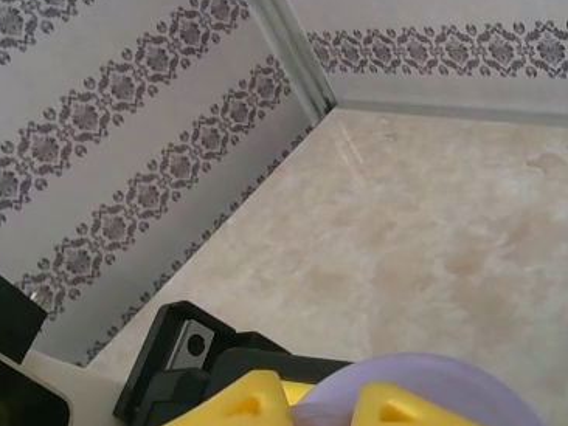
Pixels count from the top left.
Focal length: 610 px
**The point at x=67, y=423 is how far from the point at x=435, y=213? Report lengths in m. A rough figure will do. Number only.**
0.54

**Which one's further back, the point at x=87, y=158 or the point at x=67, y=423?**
point at x=87, y=158

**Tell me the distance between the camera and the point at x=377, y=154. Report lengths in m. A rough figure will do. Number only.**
0.76

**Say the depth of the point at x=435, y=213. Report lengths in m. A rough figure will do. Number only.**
0.63

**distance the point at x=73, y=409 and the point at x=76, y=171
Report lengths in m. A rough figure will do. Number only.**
0.64

